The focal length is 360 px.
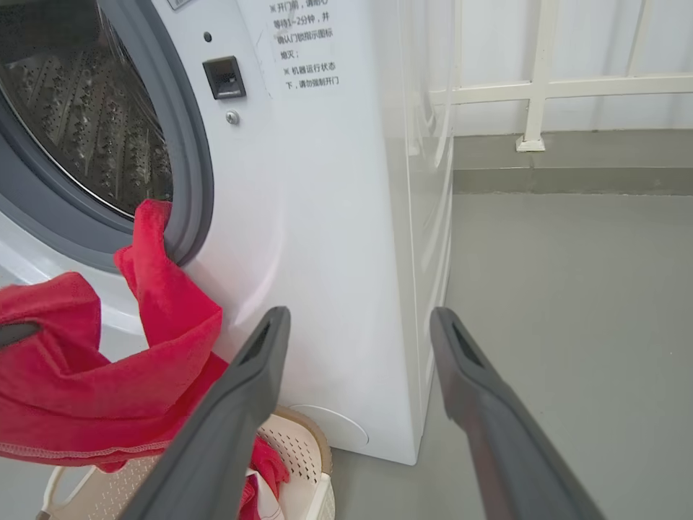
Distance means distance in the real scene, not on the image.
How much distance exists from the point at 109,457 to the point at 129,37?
29.7cm

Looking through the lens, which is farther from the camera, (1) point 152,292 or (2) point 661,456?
(2) point 661,456

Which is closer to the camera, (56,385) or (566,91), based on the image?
(56,385)

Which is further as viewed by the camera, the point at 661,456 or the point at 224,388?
the point at 661,456

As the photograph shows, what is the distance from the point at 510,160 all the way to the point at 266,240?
37.02 inches

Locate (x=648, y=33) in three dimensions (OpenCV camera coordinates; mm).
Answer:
(780, -586, 916)

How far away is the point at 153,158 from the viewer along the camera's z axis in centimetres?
67.5

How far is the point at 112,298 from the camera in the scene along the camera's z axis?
43.5cm

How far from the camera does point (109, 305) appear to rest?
44.2cm

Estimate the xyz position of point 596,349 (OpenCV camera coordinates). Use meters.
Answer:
(0.414, 0.148, 0.568)

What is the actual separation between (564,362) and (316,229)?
518 mm

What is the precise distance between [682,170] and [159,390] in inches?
46.48

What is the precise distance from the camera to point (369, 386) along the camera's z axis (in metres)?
0.352

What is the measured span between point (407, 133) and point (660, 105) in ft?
3.996

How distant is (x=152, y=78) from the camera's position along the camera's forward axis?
23.8 cm

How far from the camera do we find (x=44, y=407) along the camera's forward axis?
235mm

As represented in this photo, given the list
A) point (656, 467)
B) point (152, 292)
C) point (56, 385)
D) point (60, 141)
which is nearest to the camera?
point (56, 385)

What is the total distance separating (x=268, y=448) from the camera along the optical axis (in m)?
0.421

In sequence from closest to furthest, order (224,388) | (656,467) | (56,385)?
(224,388) → (56,385) → (656,467)

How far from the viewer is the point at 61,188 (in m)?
0.447

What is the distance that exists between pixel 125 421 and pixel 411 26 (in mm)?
362

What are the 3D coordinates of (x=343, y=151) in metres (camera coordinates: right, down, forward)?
(-0.002, -0.063, 0.211)

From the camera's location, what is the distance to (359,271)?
0.861ft
